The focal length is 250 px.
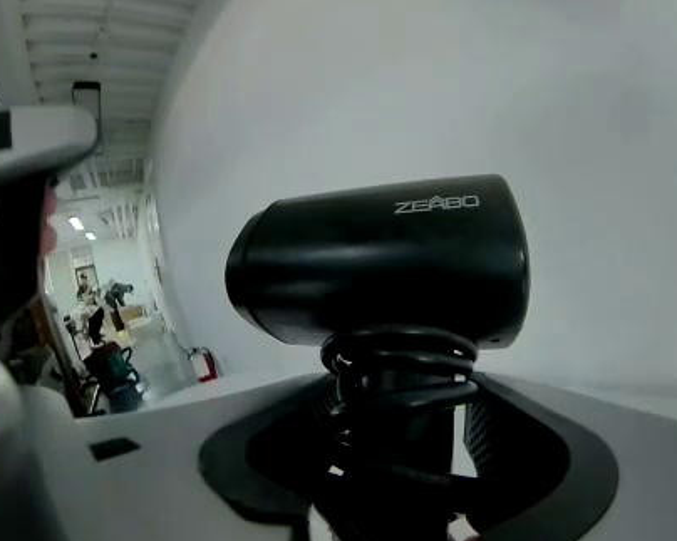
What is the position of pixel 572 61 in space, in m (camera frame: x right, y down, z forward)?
(0.249, -0.241, 0.149)

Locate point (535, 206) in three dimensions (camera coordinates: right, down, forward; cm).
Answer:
(22.9, -7.4, 23.3)

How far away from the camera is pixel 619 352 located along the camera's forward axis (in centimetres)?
18.7

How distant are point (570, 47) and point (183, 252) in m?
1.852

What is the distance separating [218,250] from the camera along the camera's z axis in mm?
1039

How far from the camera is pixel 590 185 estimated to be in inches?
7.07

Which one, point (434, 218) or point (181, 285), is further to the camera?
point (181, 285)

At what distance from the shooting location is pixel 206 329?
1.556 m

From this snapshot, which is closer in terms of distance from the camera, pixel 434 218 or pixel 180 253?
pixel 434 218

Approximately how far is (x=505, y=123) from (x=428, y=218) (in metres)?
0.272

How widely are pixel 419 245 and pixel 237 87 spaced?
0.910 m

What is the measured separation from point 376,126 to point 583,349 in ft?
1.483

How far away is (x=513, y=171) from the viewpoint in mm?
241

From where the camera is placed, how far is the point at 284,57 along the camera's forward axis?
0.507 m

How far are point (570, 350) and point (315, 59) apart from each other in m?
0.683

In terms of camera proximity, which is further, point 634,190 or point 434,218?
point 634,190

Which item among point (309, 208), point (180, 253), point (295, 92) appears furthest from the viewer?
point (180, 253)

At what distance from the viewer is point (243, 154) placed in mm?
718

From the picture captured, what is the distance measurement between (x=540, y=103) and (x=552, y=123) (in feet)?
0.096

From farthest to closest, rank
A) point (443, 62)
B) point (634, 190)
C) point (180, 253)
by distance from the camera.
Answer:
point (180, 253)
point (443, 62)
point (634, 190)

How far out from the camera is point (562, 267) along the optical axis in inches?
8.87

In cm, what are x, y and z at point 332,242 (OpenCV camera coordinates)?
(-0.2, -1.1, 9.8)

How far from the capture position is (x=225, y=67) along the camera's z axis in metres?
0.754
